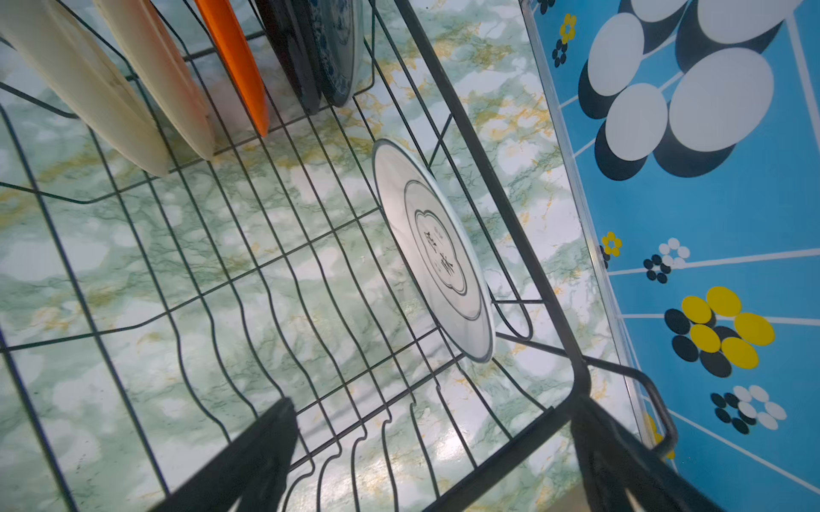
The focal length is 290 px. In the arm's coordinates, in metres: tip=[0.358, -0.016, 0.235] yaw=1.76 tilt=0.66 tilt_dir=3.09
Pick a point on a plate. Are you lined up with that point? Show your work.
Plate: at (132, 20)
Going straight down, the gripper lands at: (389, 339)
Error right in the picture ≈ -0.171 m
Error up in the picture ≈ 0.191 m
Picture right, in the arm's axes = (cos(yaw), sin(yaw)) = (cos(1.76), sin(1.76)) = (-0.188, 0.982)
Picture up, in the arm's axes = (-sin(yaw), cos(yaw)) = (-0.982, -0.188)
Move = error right × picture right + error up × picture up = -0.171 × (-0.188, 0.982) + 0.191 × (-0.982, -0.188) = (-0.155, -0.204) m
Target = tip + move = (0.358, -0.016) + (-0.155, -0.204) = (0.203, -0.220) m
Distance to move = √((-0.155)² + (-0.204)²) = 0.256 m
Lined up (within 0.02 m)? 0.256 ≥ 0.02, so no
